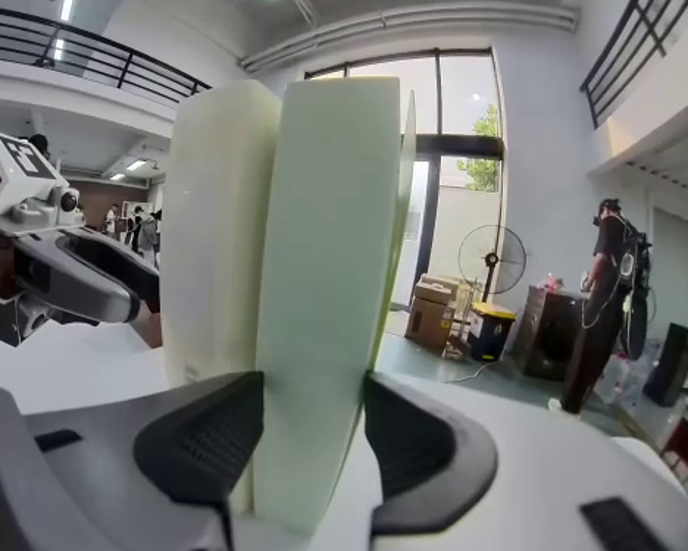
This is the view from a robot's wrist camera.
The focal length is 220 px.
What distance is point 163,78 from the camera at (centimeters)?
approximately 203.6 centimeters
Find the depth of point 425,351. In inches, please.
approximately 87.7 inches
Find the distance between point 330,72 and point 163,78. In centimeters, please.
approximately 305.6 centimeters
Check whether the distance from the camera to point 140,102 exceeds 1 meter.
yes
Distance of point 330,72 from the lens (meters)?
approximately 3.351 meters
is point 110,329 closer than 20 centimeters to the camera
no
